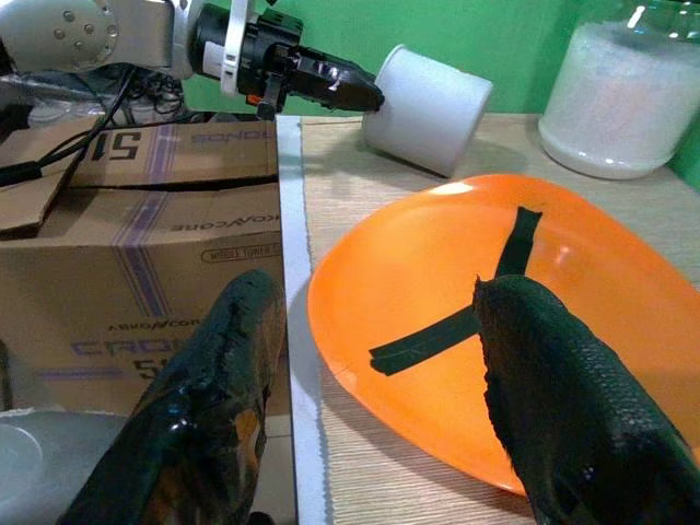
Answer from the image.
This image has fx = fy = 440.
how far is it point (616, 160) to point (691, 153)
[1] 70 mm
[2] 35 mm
1
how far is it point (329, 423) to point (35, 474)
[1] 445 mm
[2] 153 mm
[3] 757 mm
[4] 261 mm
4
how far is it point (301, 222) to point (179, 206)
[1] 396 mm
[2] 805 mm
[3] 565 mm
1
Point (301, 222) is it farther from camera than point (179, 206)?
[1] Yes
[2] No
2
